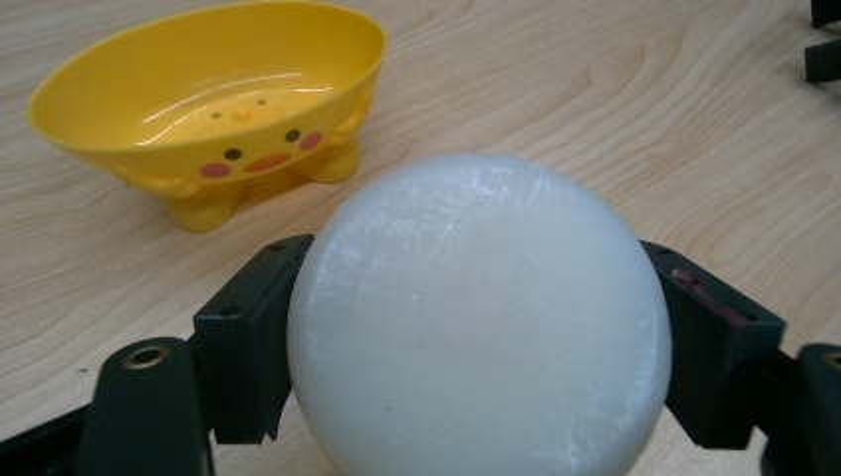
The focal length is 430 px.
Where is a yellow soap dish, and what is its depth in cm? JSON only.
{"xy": [213, 94], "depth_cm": 18.7}
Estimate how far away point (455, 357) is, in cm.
6.6
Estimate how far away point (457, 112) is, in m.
0.235
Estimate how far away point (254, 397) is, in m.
0.068
